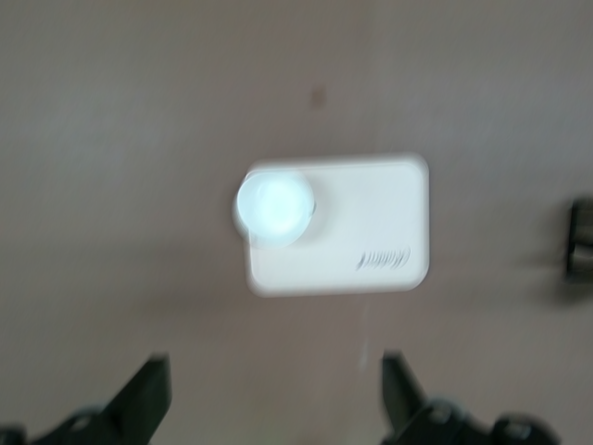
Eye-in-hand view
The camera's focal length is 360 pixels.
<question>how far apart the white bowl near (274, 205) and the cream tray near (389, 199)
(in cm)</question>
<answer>19.4 cm</answer>
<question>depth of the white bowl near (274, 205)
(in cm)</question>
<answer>59.4 cm</answer>
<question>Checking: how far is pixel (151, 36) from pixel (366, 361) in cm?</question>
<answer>66.3 cm</answer>
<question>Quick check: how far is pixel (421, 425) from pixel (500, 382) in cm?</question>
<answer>68.2 cm</answer>
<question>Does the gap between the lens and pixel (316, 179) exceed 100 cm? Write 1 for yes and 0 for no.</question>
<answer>0</answer>
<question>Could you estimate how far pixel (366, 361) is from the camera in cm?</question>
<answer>64.8 cm</answer>
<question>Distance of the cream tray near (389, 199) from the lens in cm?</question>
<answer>60.8 cm</answer>
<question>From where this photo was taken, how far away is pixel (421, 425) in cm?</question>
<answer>10.0 cm</answer>
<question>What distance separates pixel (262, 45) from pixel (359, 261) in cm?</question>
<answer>39.2 cm</answer>
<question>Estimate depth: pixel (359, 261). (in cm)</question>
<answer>62.3 cm</answer>
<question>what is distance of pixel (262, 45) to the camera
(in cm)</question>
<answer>57.8 cm</answer>
